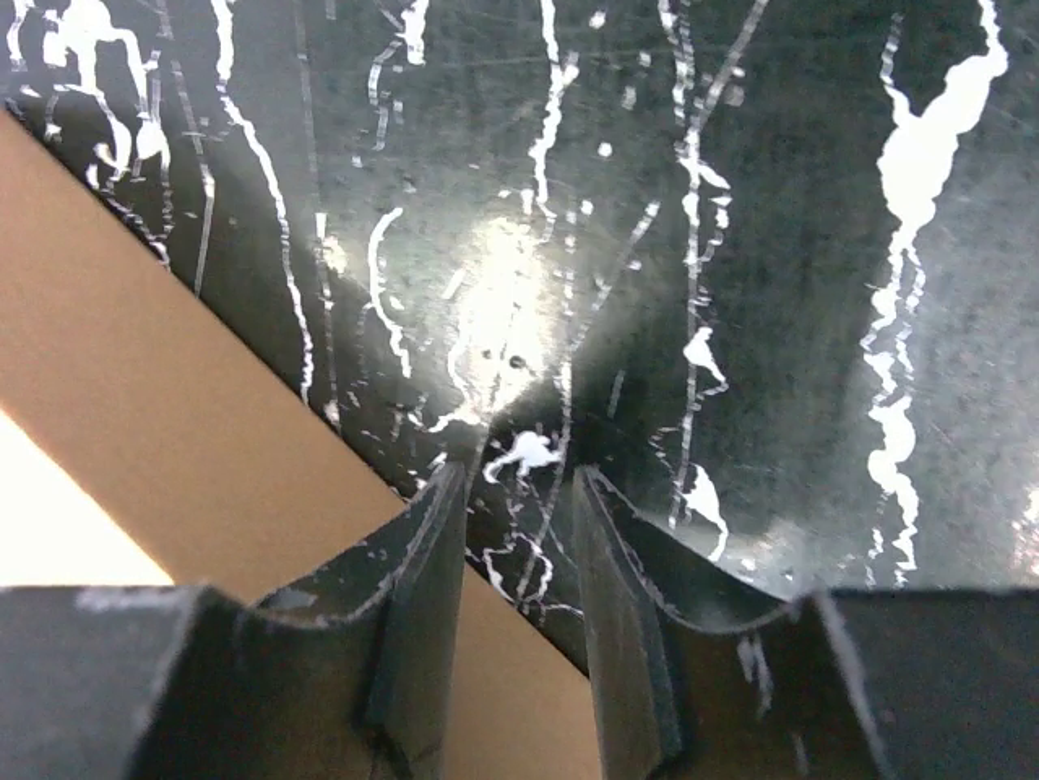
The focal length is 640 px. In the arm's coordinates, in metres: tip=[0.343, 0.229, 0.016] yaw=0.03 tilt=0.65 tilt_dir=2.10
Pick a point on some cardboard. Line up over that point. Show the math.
Cardboard: at (185, 442)
Going straight down, the gripper lands at: (529, 467)
Gap right in the picture ≈ -0.065 m
Gap up in the picture ≈ 0.014 m
Picture right, in the arm's axes = (cos(yaw), sin(yaw)) = (cos(0.03), sin(0.03)) = (1.000, 0.030)
Picture up, in the arm's axes = (-sin(yaw), cos(yaw)) = (-0.030, 1.000)
Move = gap right · picture right + gap up · picture up = -0.065 · (1.000, 0.030) + 0.014 · (-0.030, 1.000) = (-0.065, 0.012) m
Target = tip + move = (0.343, 0.229) + (-0.065, 0.012) = (0.278, 0.241) m
Length of the move = √((-0.065)² + 0.012²) = 0.066 m
Lined up to begin with (within 0.02 m)? 0.066 ≥ 0.02, so no
